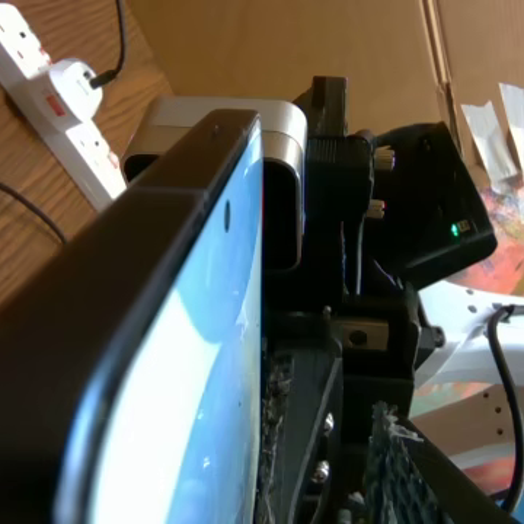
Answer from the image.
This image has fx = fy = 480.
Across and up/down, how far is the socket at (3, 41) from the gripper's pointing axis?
left: 23.9 cm / up: 6.7 cm
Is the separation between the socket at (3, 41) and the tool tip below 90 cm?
yep
